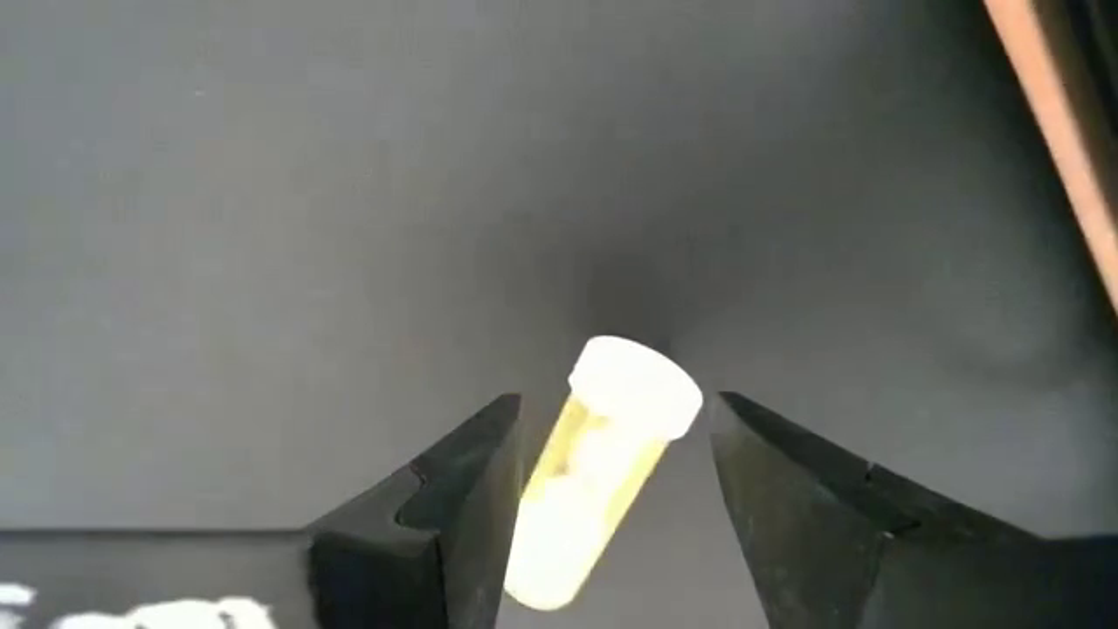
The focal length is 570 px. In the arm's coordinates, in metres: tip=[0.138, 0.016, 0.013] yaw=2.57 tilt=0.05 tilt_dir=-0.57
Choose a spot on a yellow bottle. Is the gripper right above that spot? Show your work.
Yellow bottle: at (594, 463)
Spot straight below the gripper: (615, 403)
Offset right in the image ≈ -0.004 m
Offset up in the image ≈ -0.013 m
Image right, in the arm's axes = (cos(yaw), sin(yaw)) = (cos(2.57), sin(2.57)) = (-0.841, 0.541)
Image up, in the arm's axes = (-sin(yaw), cos(yaw)) = (-0.541, -0.841)
Move = offset right × image right + offset up × image up = -0.004 × (-0.841, 0.541) + (-0.013) × (-0.541, -0.841) = (0.010, 0.009) m
New position = tip + move = (0.138, 0.016) + (0.010, 0.009) = (0.148, 0.025) m
Length of the move = √(0.010² + 0.009²) = 0.013 m
Lined up (within 0.02 m)? 0.013 < 0.02, so yes
